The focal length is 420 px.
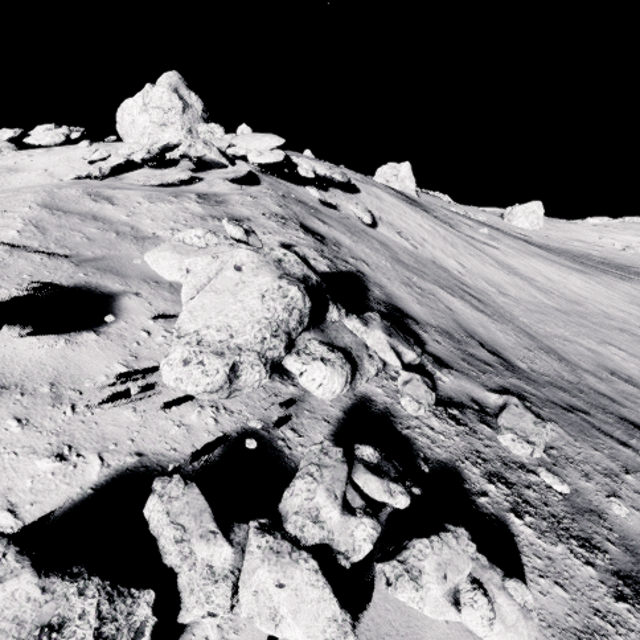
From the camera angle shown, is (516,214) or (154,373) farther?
(516,214)

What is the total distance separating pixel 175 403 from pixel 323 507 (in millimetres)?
1463

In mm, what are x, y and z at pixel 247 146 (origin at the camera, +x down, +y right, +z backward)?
(-4765, -1977, -11471)

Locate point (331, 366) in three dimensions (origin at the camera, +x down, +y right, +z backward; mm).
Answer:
(358, 84, -3274)

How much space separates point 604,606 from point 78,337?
4.44 metres

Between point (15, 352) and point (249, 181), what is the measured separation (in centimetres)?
751

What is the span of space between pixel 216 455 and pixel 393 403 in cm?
197

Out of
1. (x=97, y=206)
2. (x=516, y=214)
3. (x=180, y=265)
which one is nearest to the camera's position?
(x=180, y=265)

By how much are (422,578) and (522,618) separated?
663 millimetres

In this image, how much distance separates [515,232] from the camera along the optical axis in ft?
114

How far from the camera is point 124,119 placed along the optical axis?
14865 mm

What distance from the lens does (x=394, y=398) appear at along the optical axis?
4.36m

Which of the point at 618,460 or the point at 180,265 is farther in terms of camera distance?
the point at 618,460

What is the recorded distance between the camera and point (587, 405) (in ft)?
21.6

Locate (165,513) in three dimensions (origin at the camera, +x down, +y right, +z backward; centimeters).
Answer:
(98, -78, -213)

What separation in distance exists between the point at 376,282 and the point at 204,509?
545 cm

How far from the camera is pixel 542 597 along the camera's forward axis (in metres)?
2.91

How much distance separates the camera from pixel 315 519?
7.74 ft

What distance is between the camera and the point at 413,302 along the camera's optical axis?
284 inches

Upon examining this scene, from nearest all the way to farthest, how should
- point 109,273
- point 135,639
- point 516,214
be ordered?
point 135,639
point 109,273
point 516,214

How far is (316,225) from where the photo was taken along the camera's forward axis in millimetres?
8286

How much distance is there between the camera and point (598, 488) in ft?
13.9

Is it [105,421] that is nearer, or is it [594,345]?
[105,421]
